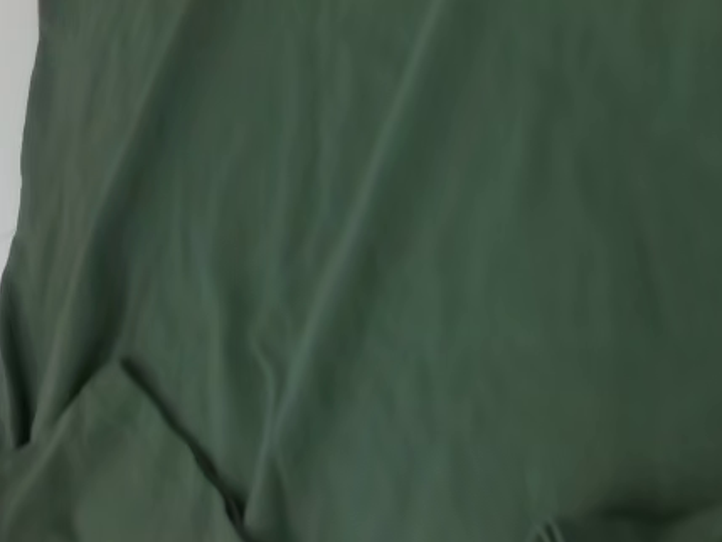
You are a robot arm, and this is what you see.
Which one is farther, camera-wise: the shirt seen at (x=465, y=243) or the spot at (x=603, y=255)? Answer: the shirt seen at (x=465, y=243)
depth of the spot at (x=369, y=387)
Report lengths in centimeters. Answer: 31.7 cm
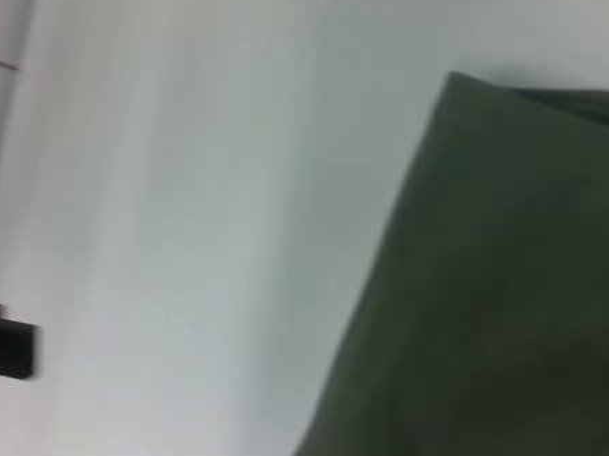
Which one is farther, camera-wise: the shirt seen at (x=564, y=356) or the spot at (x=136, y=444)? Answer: the spot at (x=136, y=444)
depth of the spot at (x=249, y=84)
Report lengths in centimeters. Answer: 47.4 cm
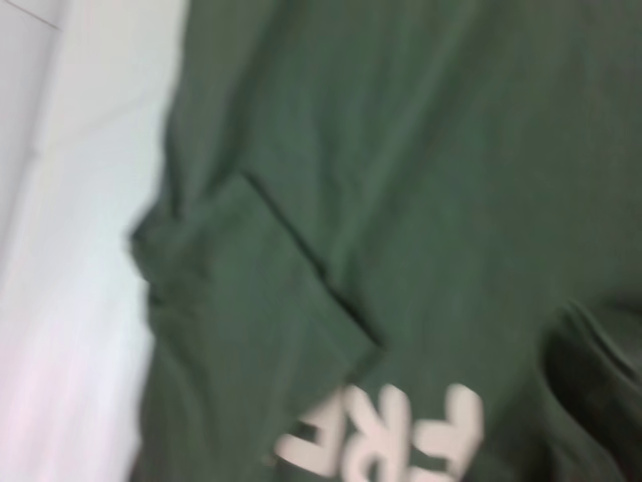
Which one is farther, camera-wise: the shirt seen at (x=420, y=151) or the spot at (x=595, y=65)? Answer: the shirt seen at (x=420, y=151)
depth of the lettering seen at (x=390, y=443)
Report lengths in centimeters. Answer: 27.1 cm
